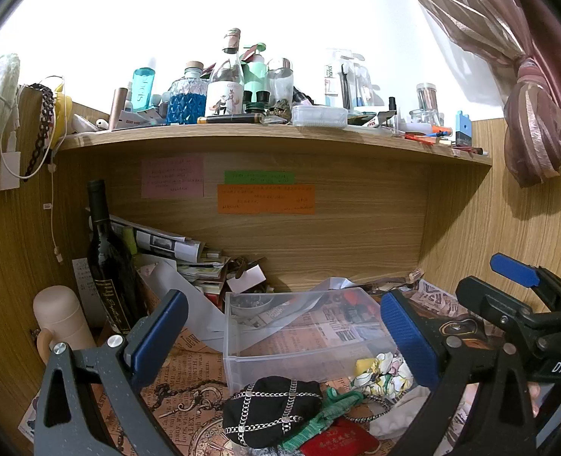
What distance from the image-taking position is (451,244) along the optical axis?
1.431 ft

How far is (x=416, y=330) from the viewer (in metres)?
0.072

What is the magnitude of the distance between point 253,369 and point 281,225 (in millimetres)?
317

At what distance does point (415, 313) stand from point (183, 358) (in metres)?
0.350

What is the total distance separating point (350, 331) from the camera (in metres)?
0.401

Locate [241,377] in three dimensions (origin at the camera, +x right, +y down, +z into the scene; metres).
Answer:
(-0.048, 0.183, 0.240)

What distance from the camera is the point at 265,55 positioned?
0.420 meters

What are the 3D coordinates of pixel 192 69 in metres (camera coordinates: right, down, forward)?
(-0.131, -0.232, 0.266)

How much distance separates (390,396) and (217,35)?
29.89 inches

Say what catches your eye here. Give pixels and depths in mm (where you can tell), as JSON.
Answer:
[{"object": "green knitted band", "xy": [322, 416]}, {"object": "beige flask", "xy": [59, 321]}, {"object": "shelf", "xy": [269, 132], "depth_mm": 250}, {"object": "red pouch", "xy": [337, 446]}, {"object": "floral scrunchie", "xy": [382, 371], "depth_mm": 233}, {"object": "clear plastic bin", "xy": [308, 333]}]

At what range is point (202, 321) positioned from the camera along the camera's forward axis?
368mm

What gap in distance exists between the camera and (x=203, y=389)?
25.3 cm

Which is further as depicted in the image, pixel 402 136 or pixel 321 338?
pixel 321 338

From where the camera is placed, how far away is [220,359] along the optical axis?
1.056 feet

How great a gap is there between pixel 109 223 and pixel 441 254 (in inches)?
26.44

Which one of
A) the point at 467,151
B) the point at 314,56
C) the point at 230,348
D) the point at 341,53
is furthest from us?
the point at 314,56

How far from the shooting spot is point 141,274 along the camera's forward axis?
303 mm

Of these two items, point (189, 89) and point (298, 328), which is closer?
point (189, 89)
